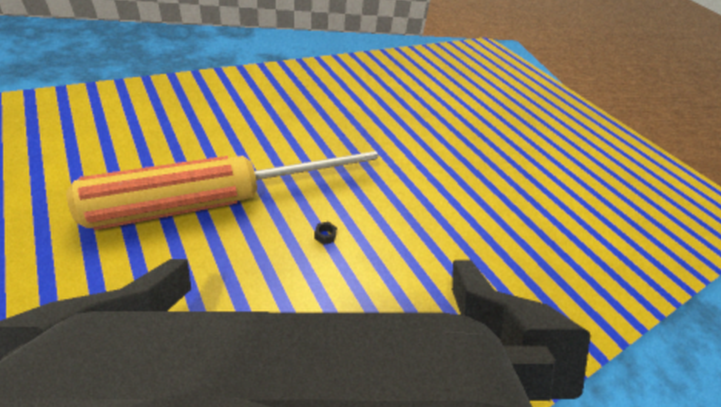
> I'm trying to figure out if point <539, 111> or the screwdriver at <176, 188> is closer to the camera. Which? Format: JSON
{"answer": "screwdriver at <176, 188>"}
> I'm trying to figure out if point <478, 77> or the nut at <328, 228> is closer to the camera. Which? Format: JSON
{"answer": "nut at <328, 228>"}
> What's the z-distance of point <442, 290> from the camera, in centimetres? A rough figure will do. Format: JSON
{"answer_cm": 18}
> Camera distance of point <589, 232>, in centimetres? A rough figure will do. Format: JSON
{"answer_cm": 22}
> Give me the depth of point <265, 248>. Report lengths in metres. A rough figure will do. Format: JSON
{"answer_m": 0.19}
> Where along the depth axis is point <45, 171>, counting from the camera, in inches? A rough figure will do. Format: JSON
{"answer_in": 8}
